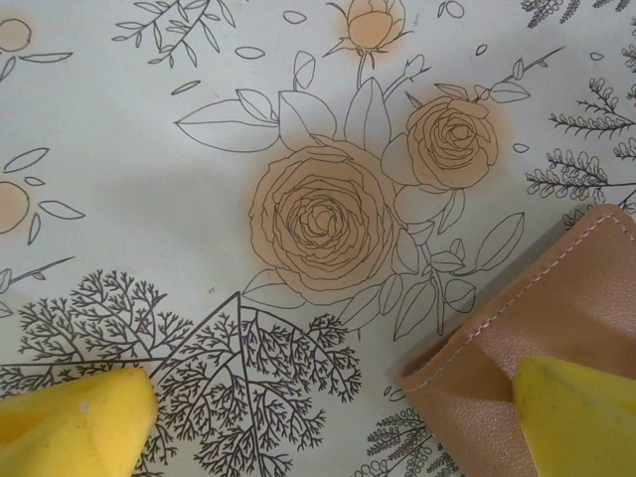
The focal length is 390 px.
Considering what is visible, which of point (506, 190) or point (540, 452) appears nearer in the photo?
point (540, 452)

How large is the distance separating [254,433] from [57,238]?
0.07 meters

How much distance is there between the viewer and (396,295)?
4.02 inches

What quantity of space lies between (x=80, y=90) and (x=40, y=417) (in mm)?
74

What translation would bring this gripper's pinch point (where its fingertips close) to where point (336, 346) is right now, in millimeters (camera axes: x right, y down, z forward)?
(2, -7, 6)

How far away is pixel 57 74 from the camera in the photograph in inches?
3.72

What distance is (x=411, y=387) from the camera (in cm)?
9.4

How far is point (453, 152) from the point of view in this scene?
0.11 m

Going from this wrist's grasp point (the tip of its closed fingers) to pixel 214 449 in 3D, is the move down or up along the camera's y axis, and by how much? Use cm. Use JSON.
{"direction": "down", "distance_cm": 1.8}

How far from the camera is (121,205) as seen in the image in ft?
0.31

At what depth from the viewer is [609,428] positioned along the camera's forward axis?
0.205 ft

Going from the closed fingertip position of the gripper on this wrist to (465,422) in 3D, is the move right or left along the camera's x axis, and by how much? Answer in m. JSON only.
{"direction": "right", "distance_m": 0.034}

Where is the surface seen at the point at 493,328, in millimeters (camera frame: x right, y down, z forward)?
(43, 22, 96)

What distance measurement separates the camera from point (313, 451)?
0.10m

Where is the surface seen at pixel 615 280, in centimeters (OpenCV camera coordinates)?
(7.6, 1.1, 9.9)

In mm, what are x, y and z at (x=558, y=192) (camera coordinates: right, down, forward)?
(68, -13, 109)

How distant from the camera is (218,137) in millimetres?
98

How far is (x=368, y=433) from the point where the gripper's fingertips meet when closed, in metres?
0.02

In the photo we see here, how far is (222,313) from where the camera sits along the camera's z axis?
0.10 m

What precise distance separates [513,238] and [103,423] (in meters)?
0.11

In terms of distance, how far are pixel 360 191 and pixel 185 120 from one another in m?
0.05

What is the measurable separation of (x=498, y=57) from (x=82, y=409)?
0.433 ft

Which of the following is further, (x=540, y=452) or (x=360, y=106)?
(x=360, y=106)

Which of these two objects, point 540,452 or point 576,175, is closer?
point 540,452
